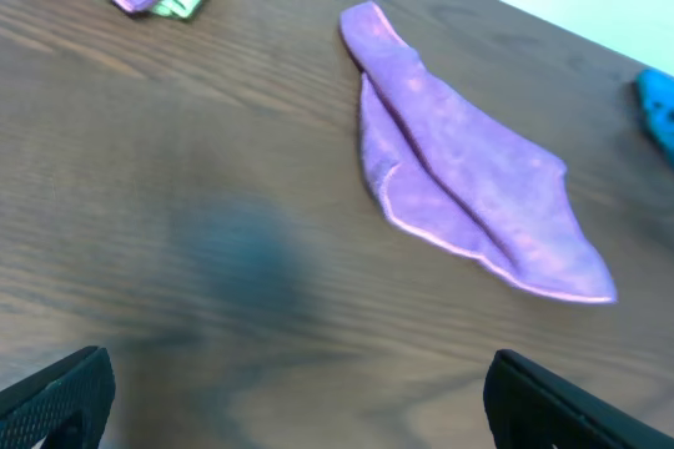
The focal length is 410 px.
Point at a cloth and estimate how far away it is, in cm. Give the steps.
Location: (464, 182)
Edges: (360, 94), (609, 302)
Apparent span = sqrt((609 - 360)^2 + (302 - 94)^2) = 324 px
Actual span: about 26.3 cm
Depth = focal length * actual span / apparent span = 410 * 26.3 / 324 = 33.3 cm
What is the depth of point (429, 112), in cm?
35.6
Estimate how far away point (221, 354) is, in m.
0.229
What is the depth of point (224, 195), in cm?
27.5
